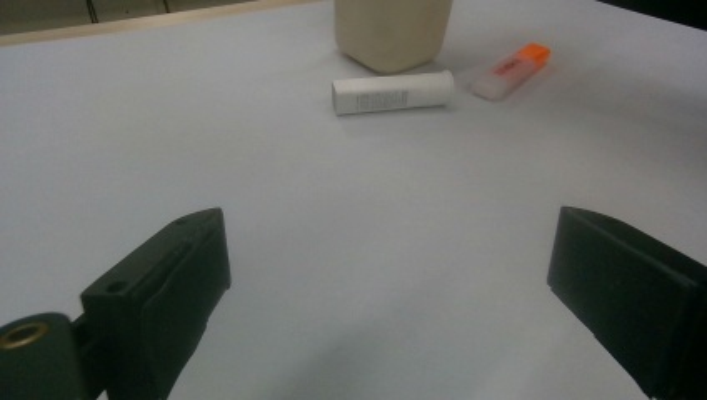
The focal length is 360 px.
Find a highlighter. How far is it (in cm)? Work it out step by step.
Location: (516, 69)
Endpoints: (504, 61), (521, 83)
Apparent size = sqrt((521 - 504)^2 + (83 - 61)^2) = 28 px
Actual size: about 2.4 cm
Distance from the camera = focal length * actual size / apparent size = 360 * 2.4 / 28 = 30.9 cm
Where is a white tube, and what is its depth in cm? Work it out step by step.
Location: (384, 94)
Endpoints: (332, 98), (451, 87)
Apparent size = sqrt((451 - 332)^2 + (98 - 87)^2) = 120 px
Actual size: about 8.8 cm
Distance from the camera = focal length * actual size / apparent size = 360 * 8.8 / 120 = 26.4 cm
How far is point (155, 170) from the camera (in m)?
0.212
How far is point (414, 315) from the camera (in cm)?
15.7
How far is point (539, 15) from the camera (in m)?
0.450
